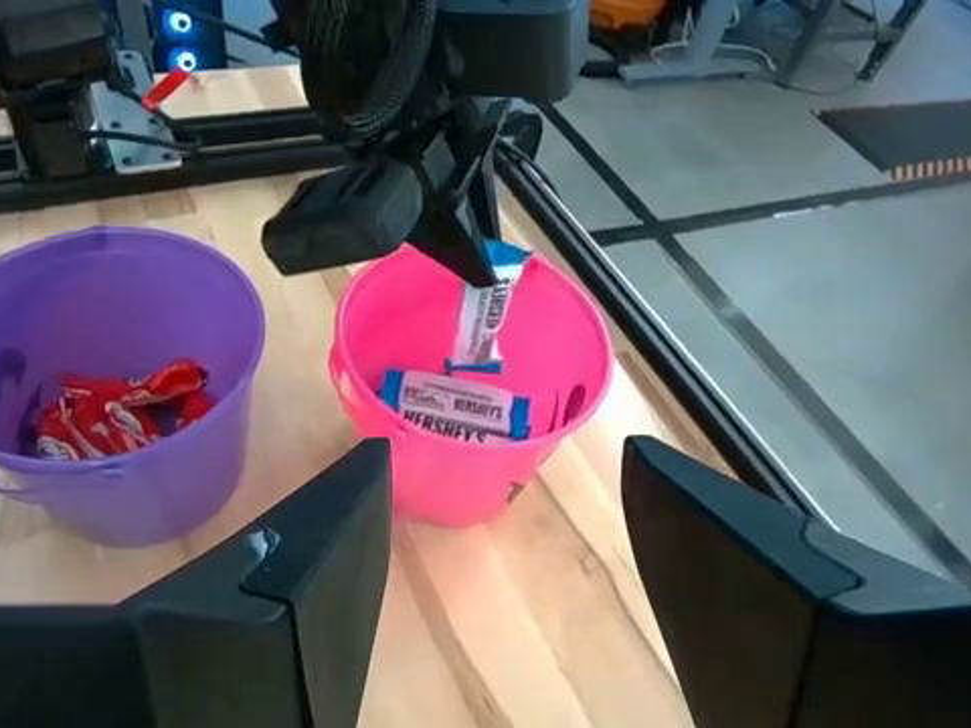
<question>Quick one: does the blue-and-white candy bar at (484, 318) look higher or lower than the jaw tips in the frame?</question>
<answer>Higher</answer>
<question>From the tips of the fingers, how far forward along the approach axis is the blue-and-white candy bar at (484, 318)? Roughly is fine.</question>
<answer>Approximately 26 cm</answer>
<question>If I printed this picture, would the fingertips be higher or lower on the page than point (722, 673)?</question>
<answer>Higher</answer>
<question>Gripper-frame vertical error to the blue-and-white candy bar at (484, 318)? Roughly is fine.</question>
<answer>Down: 5 cm</answer>
